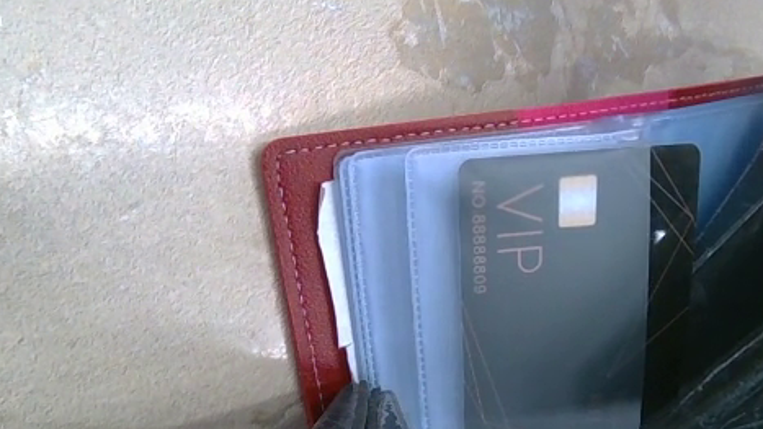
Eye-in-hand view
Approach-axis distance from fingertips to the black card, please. about 14 mm
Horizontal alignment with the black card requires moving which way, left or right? right
